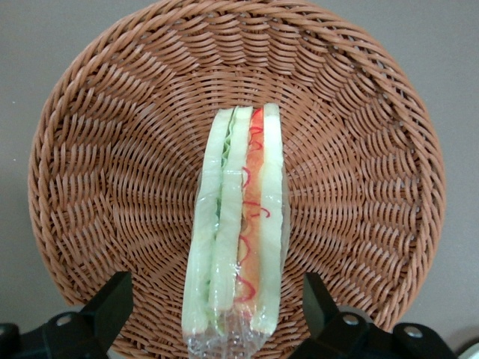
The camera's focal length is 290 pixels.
- Depth to the sandwich located at [238, 224], please. [m]
= 0.159
- Distance and direction, both horizontal and vertical, from the gripper's aim to the sandwich located at [238, 224]? [m] Use signs: + is right and down.
= (0.010, -0.030)
